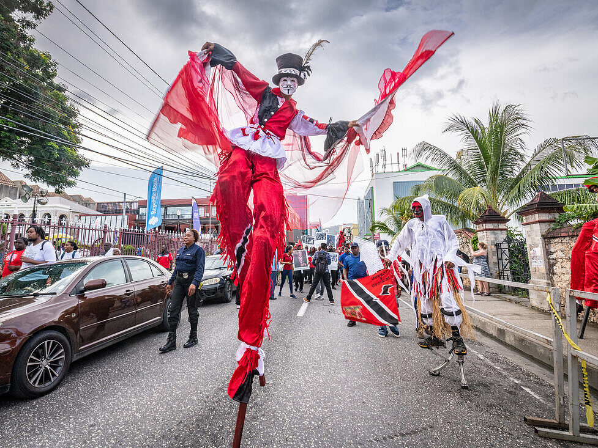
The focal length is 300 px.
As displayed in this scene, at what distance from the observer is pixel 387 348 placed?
464cm

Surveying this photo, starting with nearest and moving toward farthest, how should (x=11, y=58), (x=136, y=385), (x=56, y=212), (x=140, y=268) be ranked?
(x=136, y=385) < (x=140, y=268) < (x=11, y=58) < (x=56, y=212)

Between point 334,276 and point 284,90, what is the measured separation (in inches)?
476

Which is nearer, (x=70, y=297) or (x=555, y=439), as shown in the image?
(x=555, y=439)

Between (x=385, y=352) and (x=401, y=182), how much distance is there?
128ft

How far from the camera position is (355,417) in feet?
8.24

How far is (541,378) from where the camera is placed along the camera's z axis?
141 inches

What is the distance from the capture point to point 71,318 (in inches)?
133

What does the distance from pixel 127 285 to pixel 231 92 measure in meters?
3.54

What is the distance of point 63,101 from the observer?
13.9 m

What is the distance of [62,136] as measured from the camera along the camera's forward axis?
13827 mm

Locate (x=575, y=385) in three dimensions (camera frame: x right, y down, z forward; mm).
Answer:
(2092, 1231, 2369)

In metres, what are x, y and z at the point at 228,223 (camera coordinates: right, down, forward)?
(-0.51, -0.01, 2.13)

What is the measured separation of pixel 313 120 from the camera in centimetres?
269

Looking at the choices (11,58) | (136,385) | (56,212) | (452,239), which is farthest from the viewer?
(56,212)

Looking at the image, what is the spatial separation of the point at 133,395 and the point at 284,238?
2.19 meters

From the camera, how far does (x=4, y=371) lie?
2.62m

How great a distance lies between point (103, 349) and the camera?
4.27 m

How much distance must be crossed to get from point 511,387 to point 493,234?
26.4 feet

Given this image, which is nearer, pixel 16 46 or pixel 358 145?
pixel 358 145

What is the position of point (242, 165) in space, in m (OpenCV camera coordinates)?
(-0.41, -0.43, 2.16)

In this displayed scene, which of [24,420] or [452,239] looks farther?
[452,239]

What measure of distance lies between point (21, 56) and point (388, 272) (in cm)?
1630
